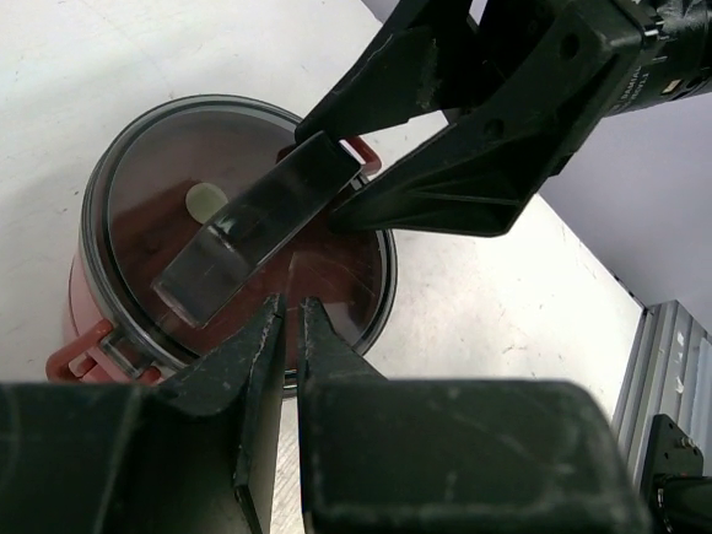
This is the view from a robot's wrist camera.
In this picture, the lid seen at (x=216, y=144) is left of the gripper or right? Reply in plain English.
Aligning the TCP with the lid seen at (x=216, y=144) requires a shift to the left.

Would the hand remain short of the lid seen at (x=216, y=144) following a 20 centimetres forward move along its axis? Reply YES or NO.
NO.

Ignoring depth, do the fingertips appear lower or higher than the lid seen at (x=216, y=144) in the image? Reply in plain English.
The fingertips are lower in the image.

